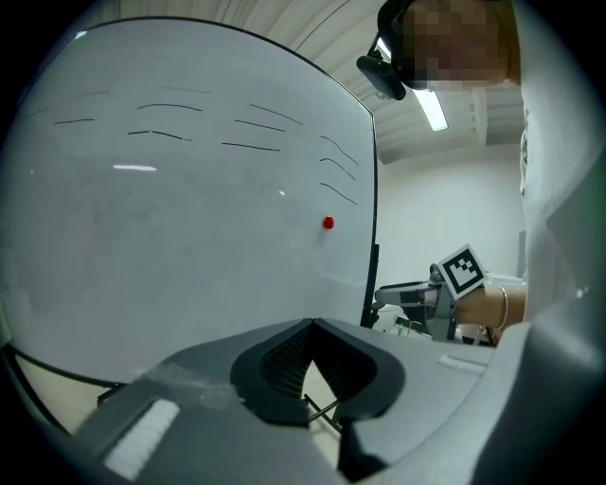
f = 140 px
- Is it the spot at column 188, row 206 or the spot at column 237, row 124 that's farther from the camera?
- Seen from the camera, of the spot at column 188, row 206 and the spot at column 237, row 124 the further one is the spot at column 237, row 124.
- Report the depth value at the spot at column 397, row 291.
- Relative to the camera, the spot at column 397, row 291 sits at a depth of 214 mm.
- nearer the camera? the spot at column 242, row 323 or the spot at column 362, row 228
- Comparing how far the spot at column 242, row 323 and the spot at column 362, row 228 are from the camera, the nearer is the spot at column 242, row 323.
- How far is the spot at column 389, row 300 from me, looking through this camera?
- The depth at the spot at column 389, row 300 is 225 mm.
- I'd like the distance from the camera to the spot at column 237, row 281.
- In camera coordinates, the spot at column 237, row 281 has a depth of 229 mm.
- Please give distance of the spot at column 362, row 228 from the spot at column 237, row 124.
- Measured in 3D, the distance from the spot at column 362, row 228 to the spot at column 237, row 124 is 416 mm.
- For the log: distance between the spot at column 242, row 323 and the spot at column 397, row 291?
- The straight-line distance between the spot at column 242, row 323 and the spot at column 397, row 291 is 281 mm.
